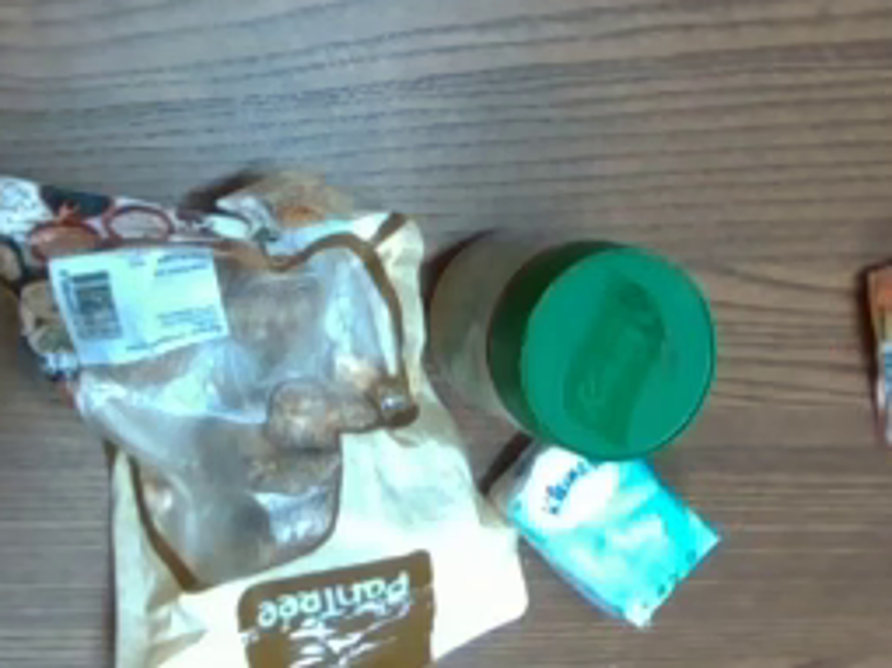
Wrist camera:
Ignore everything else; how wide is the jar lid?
7 cm
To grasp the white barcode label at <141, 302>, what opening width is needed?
5 cm
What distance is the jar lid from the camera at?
34 cm
